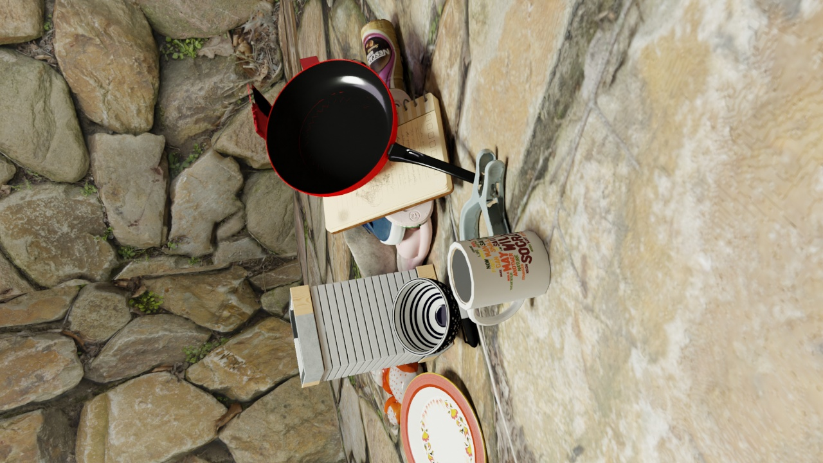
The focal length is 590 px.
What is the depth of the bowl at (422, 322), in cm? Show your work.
Edge pixels: (426, 278), (426, 356)
Actual span across the line of sight ≈ 12.5 cm
Span in pixels = 356 - 278 = 78 px
Distance = focal length * actual span / span in pixels = 590 * 12.5 / 78 = 94.6 cm
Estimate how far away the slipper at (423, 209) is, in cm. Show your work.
Edge pixels: (410, 100), (393, 227)
Actual span across the line of sight ≈ 20.9 cm
Span in pixels = sqrt((410 - 393)^2 + (227 - 100)^2) = 128 px
Distance = focal length * actual span / span in pixels = 590 * 20.9 / 128 = 96.3 cm
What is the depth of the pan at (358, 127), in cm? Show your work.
Edge pixels: (251, 88), (473, 181)
Actual span across the line of sight ≈ 34.9 cm
Span in pixels = sqrt((473 - 251)^2 + (181 - 88)^2) = 241 px
Distance = focal length * actual span / span in pixels = 590 * 34.9 / 241 = 85.4 cm
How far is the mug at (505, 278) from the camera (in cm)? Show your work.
Edge pixels: (448, 276), (550, 276)
Actual span across the line of sight ≈ 11.4 cm
Span in pixels = 550 - 448 = 102 px
Distance = focal length * actual span / span in pixels = 590 * 11.4 / 102 = 65.9 cm
